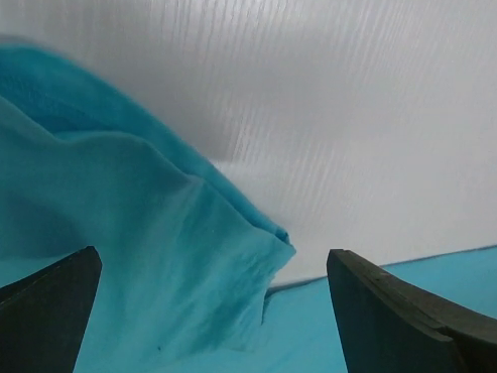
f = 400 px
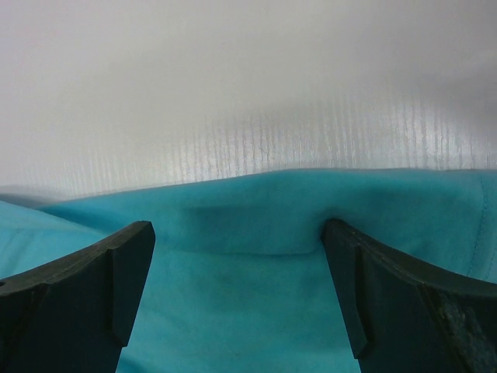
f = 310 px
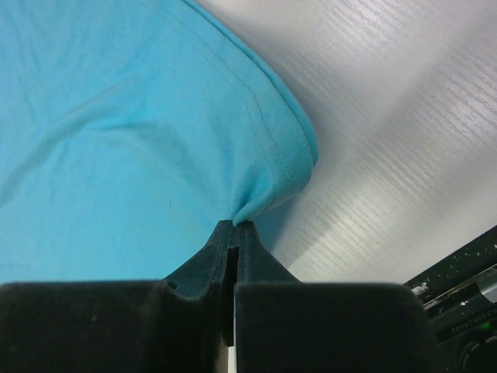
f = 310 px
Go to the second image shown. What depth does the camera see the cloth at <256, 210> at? 16.3 centimetres
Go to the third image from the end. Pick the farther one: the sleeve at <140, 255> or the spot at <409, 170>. The spot at <409, 170>
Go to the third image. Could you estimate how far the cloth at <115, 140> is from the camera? 25.1 centimetres
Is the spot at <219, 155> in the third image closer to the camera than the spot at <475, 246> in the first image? Yep
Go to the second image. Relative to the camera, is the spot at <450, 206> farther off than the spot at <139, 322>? Nope
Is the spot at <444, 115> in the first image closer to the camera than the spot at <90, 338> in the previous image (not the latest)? Nope
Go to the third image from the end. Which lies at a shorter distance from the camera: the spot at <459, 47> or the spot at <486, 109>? The spot at <459, 47>
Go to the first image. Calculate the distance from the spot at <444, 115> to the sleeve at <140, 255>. 17.6 centimetres
